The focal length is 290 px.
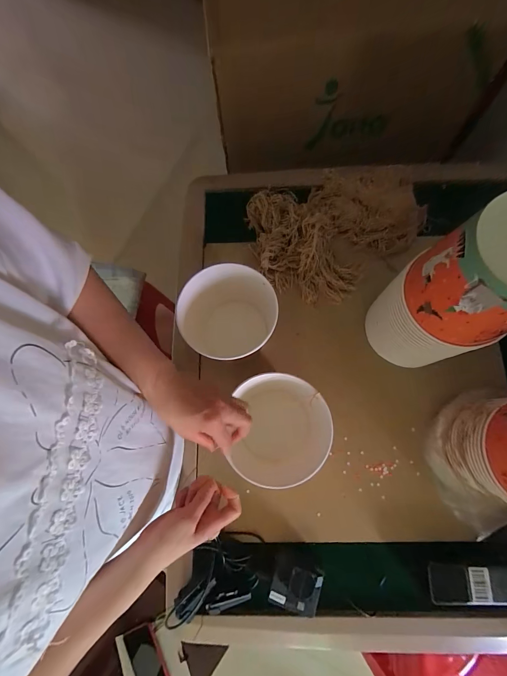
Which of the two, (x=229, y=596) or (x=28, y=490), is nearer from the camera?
(x=28, y=490)

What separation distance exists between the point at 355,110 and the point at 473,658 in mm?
1235

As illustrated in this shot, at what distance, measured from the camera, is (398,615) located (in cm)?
45.1

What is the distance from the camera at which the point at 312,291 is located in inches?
23.40

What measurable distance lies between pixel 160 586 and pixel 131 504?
687 mm

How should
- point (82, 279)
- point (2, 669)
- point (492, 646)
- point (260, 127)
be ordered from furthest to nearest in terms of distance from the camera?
point (260, 127), point (492, 646), point (82, 279), point (2, 669)

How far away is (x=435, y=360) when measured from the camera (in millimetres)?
527

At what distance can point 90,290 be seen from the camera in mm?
339

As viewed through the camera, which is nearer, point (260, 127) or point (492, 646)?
point (492, 646)

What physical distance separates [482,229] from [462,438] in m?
0.331

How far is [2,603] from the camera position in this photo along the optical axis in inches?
6.93

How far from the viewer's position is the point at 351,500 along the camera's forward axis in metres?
0.503

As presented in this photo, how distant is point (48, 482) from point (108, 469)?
0.195ft

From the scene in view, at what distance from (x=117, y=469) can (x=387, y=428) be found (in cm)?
47.1

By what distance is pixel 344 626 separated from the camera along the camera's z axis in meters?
0.444

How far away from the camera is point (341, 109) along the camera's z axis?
71.5cm

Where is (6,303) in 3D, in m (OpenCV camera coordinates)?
(-0.180, -0.024, 0.214)

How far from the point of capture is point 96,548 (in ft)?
0.800

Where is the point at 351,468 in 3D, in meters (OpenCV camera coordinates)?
(0.181, 0.242, 0.512)

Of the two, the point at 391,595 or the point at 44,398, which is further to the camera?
the point at 391,595

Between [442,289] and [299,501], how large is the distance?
0.417m

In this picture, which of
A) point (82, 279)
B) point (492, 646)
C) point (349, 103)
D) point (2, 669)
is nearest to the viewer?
point (2, 669)

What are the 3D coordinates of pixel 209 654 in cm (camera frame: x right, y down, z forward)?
(-11.9, 86.5, 73.9)
